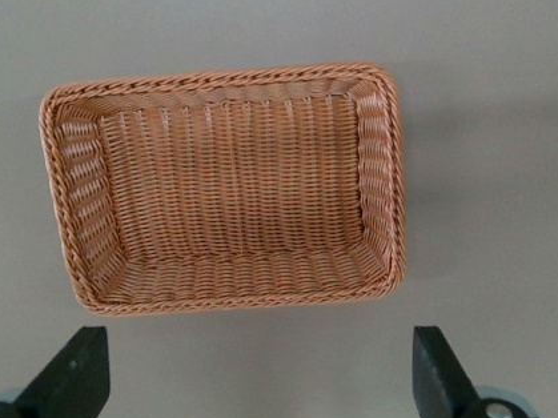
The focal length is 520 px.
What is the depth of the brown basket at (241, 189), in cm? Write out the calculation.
Real span ≈ 34.0 cm
Opposite edges: (55, 202), (401, 178)
Span in pixels = √((401 - 55)² + (202 - 178)²) = 347 px
Depth = focal length × real span / span in pixels = 520 × 34.0 / 347 = 51.0 cm
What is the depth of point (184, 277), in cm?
55.7
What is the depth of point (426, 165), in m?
0.56
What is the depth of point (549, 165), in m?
0.56
